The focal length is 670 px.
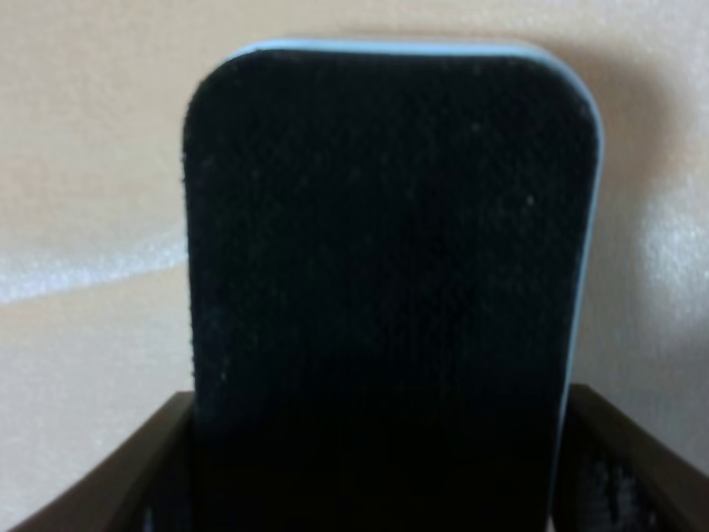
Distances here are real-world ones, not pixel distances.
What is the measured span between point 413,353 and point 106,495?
0.163 feet

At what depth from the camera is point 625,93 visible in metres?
0.116

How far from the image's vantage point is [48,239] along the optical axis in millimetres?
135

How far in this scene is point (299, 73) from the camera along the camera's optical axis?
0.094m

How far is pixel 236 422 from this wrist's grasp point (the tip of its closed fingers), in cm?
2.5

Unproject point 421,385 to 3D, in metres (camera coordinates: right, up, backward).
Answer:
(0.010, -0.019, -0.107)

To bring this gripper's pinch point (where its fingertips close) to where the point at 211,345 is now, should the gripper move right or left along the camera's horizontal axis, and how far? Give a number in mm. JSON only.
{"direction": "left", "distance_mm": 26}

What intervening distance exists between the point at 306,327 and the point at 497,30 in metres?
0.060

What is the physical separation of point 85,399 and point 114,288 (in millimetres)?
27

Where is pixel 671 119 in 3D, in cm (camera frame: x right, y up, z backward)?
(5.4, 2.5, -11.6)

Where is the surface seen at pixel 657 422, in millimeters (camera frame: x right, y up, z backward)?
(46, -24, -105)

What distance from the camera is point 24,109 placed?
128 mm

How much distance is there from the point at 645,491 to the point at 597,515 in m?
0.013

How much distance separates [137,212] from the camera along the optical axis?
131 mm

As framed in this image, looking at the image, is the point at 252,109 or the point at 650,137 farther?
the point at 650,137

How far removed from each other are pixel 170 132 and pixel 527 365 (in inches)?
3.00

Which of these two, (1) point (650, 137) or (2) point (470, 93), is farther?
(1) point (650, 137)

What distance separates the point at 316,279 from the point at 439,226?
0.020m

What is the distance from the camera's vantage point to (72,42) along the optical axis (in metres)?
0.123

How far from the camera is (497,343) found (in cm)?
10.4

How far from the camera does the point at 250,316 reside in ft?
0.344

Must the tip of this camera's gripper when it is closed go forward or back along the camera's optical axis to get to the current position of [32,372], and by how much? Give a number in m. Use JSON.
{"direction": "forward", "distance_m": 0.025}

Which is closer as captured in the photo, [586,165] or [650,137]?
[586,165]

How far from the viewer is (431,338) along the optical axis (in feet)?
0.344

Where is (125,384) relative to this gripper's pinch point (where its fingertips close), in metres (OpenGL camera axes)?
(-0.051, 0.005, -0.023)
